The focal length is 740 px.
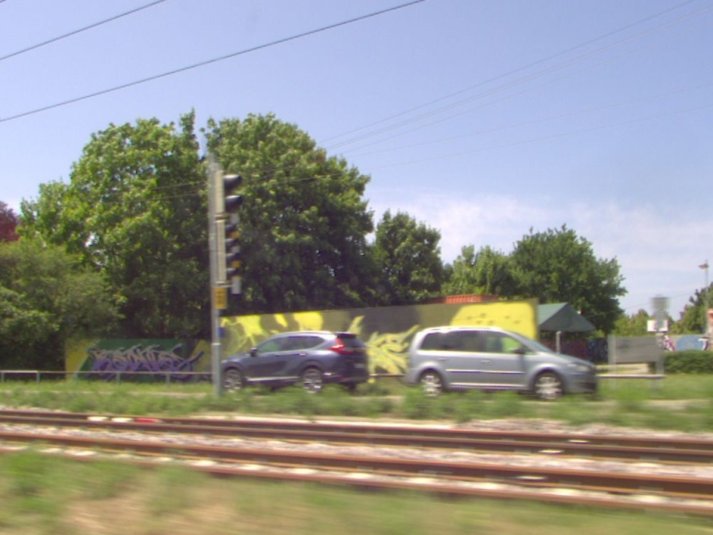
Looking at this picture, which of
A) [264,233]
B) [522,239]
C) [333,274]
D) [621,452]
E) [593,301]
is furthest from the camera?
[522,239]

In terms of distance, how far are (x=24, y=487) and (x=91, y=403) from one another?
10765 millimetres

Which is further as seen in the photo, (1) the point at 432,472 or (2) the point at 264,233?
(2) the point at 264,233

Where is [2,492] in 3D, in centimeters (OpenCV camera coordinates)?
(-231, 140, 461)

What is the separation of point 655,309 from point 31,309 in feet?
85.3

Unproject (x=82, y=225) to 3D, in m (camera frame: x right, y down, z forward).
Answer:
(-14.40, -2.09, 38.73)

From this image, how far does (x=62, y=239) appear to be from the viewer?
3747 cm

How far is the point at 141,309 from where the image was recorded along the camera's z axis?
4488 cm

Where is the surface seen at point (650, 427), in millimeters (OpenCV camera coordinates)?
(3878, 2032, 9850)

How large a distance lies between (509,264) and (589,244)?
831 cm

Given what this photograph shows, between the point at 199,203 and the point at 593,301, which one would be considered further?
the point at 593,301

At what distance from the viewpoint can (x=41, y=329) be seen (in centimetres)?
3192

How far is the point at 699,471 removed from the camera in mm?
7102

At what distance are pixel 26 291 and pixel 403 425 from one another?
2917 centimetres

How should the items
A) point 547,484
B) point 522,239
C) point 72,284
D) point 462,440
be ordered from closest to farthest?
point 547,484, point 462,440, point 72,284, point 522,239

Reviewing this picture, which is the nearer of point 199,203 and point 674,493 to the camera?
point 674,493

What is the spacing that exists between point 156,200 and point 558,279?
40.2 meters

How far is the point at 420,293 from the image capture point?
51.5 meters

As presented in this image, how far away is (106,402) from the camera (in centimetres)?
1480

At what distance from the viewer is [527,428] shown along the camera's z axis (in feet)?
33.7

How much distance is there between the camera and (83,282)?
111ft

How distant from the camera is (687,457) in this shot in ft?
24.0

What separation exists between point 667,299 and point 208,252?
2679 centimetres
